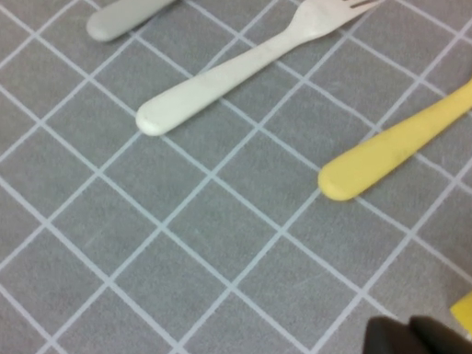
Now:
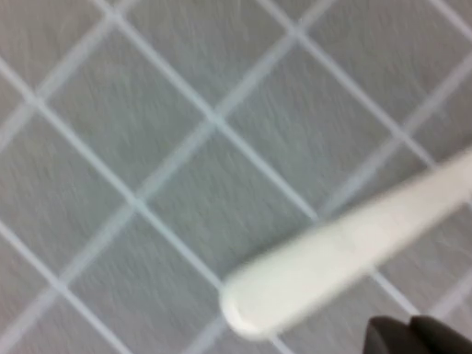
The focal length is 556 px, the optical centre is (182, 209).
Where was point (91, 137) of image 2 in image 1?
[64, 49]
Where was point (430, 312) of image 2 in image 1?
[261, 122]
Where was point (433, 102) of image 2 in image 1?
[255, 20]
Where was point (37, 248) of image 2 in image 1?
[29, 106]
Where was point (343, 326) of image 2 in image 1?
[210, 133]
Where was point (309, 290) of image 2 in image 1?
[185, 106]
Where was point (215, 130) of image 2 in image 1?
[134, 40]
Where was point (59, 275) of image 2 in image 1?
[41, 119]
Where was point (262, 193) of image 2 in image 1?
[161, 69]
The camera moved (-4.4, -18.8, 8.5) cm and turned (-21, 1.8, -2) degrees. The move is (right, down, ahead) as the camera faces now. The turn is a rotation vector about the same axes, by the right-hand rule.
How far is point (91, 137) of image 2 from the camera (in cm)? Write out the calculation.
In image 1: (64, 49)
Lens distortion: small
Corrected for the turn = (64, 49) rotated by (21, -1.8, 2) degrees = (30, -219)
Parallax in y = -219 − 137 = -356 px
Pixels from centre = -219 − 209 = -428 px
Depth = (focal length × move down − pixels from centre × move ahead) / parallax = (556 × (-18.8) − (-428) × 8.5) / (-356) = (-10452.8 − (-3638)) / (-356) = -6814.8 / (-356) = 19.1 cm
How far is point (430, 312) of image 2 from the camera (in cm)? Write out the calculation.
In image 1: (261, 122)
Lens distortion: small
Corrected for the turn = (261, 122) rotated by (21, -1.8, 2) degrees = (260, -107)
Parallax in y = -107 − 312 = -419 px
Pixels from centre = -107 − 209 = -316 px
Depth = (focal length × move down − pixels from centre × move ahead) / parallax = (556 × (-18.8) − (-316) × 8.5) / (-419) = (-10452.8 − (-2686)) / (-419) = -7766.8 / (-419) = 18.5 cm
